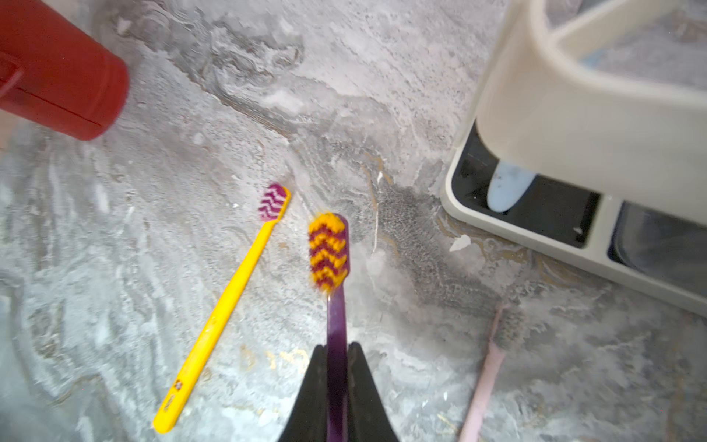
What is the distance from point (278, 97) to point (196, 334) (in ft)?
0.591

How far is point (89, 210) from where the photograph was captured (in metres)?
0.234

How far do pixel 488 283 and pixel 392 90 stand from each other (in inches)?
5.14

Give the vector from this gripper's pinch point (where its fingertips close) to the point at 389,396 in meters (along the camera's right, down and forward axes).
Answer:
(0.028, 0.046, 0.048)

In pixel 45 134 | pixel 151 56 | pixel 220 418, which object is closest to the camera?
pixel 220 418

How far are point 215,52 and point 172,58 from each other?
5.1cm

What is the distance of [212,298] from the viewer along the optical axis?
184mm

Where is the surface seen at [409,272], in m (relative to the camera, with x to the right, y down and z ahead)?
(0.043, 0.031, 0.151)

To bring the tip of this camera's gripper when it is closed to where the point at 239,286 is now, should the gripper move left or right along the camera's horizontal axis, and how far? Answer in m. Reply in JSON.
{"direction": "left", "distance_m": 0.071}

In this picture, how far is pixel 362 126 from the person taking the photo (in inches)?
6.83

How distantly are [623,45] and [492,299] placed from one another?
0.500 ft

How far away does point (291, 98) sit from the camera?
193 mm

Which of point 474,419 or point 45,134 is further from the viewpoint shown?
point 45,134

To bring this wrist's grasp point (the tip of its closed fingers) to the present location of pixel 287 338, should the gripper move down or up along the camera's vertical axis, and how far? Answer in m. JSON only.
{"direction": "down", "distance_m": 0.024}

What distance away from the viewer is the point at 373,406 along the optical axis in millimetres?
64

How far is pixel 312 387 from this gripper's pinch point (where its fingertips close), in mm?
26

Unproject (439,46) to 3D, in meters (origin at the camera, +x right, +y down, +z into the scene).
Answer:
(0.068, -0.109, 0.168)

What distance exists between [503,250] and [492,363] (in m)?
0.057

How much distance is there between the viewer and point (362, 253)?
6.29 inches

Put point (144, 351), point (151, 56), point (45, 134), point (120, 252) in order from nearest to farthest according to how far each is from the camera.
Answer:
point (144, 351) < point (120, 252) < point (151, 56) < point (45, 134)

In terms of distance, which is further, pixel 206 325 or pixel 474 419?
pixel 206 325

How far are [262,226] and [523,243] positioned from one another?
164 millimetres

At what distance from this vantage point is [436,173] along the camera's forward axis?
6.12 inches

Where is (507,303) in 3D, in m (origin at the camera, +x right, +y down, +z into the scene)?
(0.092, 0.044, 0.135)

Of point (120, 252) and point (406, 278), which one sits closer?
point (406, 278)

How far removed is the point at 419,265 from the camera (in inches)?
5.89

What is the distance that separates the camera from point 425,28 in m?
0.172
